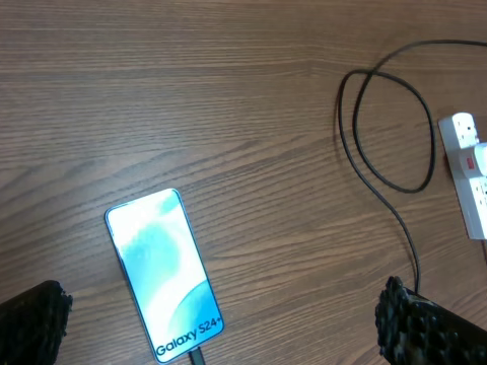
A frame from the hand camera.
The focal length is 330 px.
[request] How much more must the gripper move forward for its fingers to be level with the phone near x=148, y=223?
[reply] 8.0 inches
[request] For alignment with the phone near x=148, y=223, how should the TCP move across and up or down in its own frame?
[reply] left by 3.0 inches and down by 4.2 inches
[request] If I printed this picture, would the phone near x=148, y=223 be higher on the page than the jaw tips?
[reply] yes
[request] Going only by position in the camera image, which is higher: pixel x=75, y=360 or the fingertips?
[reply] the fingertips
